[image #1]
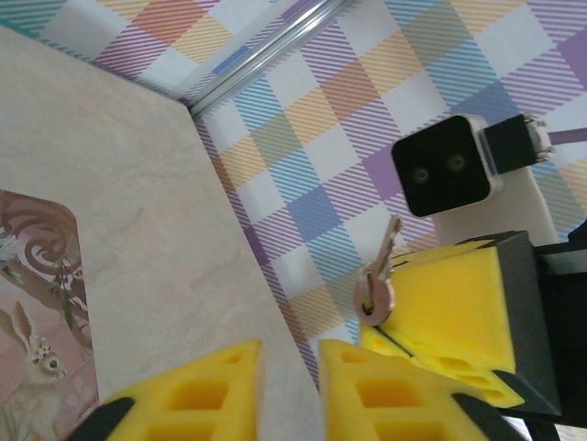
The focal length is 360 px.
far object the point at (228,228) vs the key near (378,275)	The point at (228,228)
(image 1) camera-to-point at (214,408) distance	6.8 cm
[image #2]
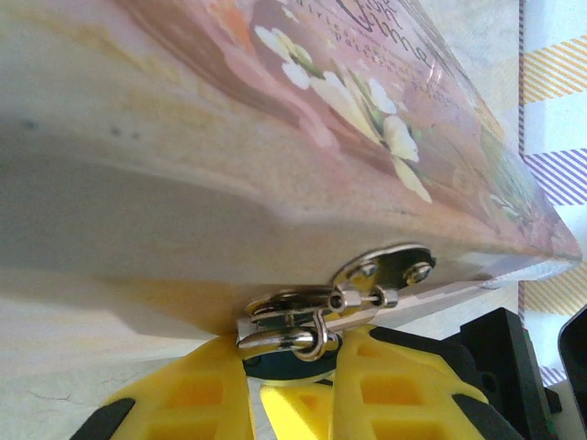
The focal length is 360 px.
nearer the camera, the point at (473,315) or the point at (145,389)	The point at (145,389)
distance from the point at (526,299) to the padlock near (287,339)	67.5 cm
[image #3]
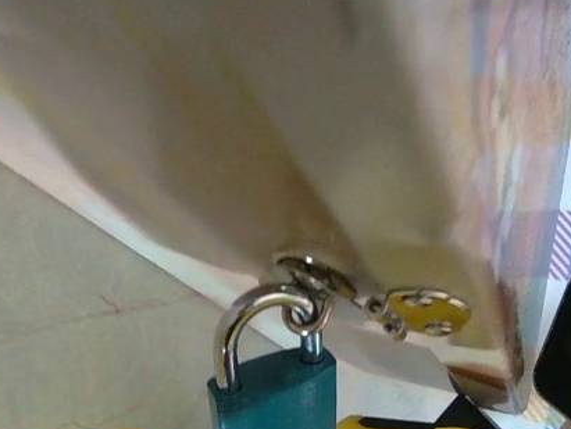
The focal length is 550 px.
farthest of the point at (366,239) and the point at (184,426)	The point at (184,426)
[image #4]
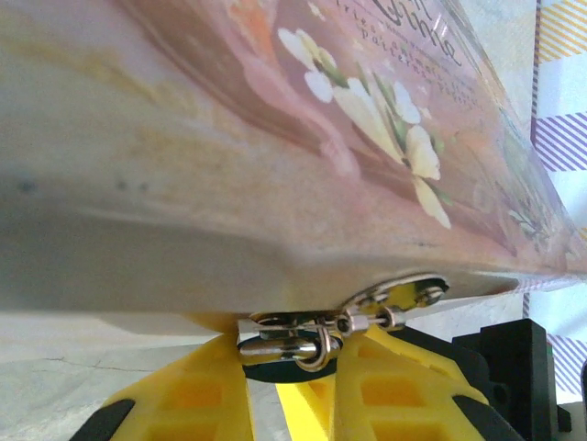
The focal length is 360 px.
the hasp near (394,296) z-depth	8.4 cm
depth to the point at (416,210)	8.1 cm
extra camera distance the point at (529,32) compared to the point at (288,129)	44.3 cm
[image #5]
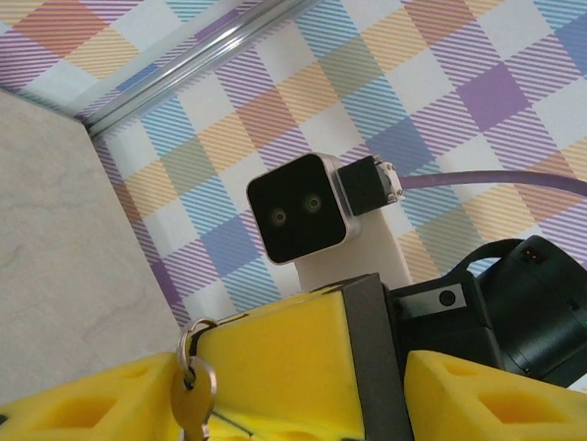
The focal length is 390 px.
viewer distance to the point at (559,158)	63.2 cm
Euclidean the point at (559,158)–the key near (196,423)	73.3 cm
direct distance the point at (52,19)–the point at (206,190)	34.5 cm
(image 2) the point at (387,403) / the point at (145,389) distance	4.4 cm
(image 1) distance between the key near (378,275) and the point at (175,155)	57.7 cm
